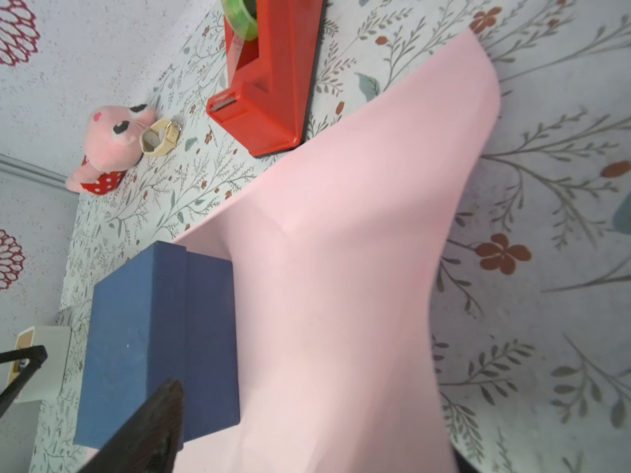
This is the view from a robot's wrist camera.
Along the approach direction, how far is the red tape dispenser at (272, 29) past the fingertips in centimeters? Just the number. 18.3
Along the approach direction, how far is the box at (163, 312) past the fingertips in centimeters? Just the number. 9.0
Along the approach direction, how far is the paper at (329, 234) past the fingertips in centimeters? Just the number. 11.4
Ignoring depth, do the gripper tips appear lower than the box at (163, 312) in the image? Yes
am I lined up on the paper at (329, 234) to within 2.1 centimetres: No
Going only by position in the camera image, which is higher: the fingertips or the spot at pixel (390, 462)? The fingertips
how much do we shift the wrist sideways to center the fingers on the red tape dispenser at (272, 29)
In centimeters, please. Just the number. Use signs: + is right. -0.3
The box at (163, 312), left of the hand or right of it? left
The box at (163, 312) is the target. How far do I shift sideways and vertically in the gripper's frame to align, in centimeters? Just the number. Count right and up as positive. -8.0, -4.3
